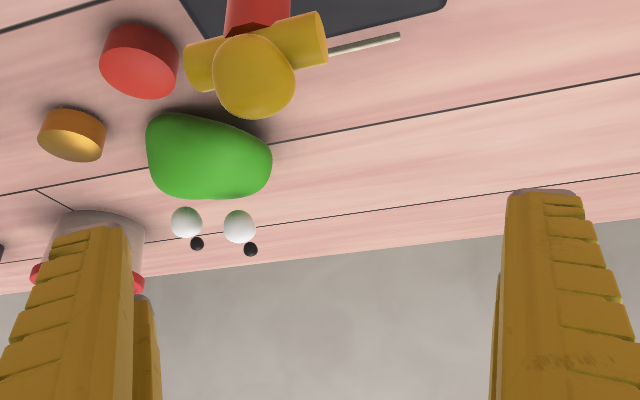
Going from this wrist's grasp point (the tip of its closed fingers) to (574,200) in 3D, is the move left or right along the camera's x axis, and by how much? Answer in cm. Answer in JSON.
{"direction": "right", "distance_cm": 7.4}

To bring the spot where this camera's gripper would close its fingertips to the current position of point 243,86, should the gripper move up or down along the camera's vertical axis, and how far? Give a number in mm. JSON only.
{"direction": "up", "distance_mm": 41}

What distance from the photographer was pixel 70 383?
0.252 ft

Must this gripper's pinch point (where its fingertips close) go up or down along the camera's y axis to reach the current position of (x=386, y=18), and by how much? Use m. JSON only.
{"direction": "up", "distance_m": 0.092}

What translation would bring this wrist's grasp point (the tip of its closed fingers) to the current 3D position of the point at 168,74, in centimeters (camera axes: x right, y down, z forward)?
(-7.5, -8.3, 6.3)

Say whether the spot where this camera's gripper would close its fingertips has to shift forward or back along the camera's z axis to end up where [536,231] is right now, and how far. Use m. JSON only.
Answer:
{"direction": "back", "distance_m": 0.038}

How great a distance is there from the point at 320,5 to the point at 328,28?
11 mm

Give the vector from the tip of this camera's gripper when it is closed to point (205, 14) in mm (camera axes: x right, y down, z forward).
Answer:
(-44, -92, 16)

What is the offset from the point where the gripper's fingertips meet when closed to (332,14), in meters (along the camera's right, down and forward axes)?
(0.006, -0.093, 0.017)

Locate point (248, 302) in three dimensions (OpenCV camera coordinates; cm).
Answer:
(-40.3, 57.8, 234.6)

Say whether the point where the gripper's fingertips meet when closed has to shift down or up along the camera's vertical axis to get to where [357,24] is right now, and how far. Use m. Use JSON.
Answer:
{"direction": "up", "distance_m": 0.091}

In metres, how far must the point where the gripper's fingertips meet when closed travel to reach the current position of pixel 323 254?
0.355

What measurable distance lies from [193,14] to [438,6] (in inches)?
3.73

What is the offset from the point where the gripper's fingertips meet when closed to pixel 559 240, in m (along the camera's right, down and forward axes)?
(0.060, -0.011, -0.043)

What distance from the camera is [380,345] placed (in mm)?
2048

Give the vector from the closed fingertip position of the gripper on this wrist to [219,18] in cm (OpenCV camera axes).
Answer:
(-3.9, -9.2, 1.8)

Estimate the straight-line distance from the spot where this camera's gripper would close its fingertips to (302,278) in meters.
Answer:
2.216

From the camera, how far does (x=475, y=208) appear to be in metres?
0.397

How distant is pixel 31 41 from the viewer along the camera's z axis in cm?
21.4
